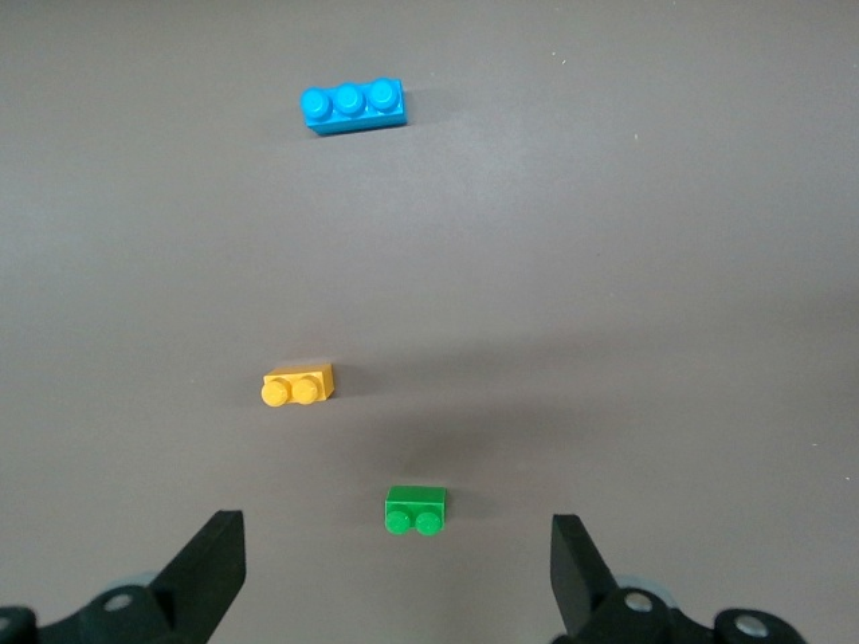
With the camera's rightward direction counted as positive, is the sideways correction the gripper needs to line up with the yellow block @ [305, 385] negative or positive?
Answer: negative
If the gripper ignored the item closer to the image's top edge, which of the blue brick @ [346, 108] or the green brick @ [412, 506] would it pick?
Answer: the green brick
